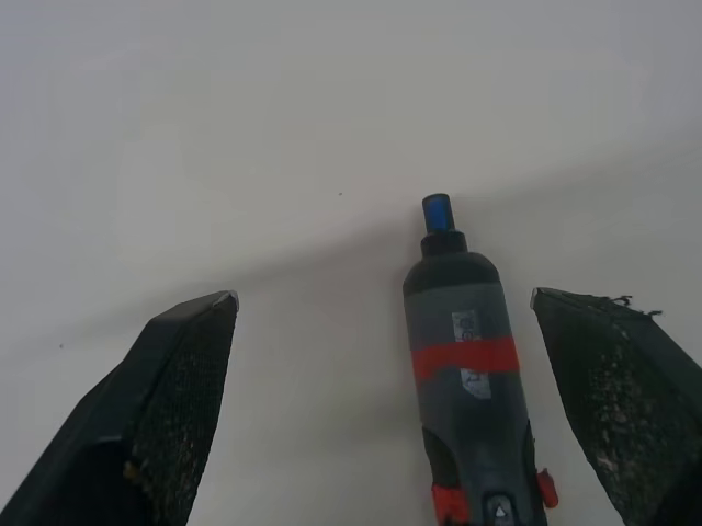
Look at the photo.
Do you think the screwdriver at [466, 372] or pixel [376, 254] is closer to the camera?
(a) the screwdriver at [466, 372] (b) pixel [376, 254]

a

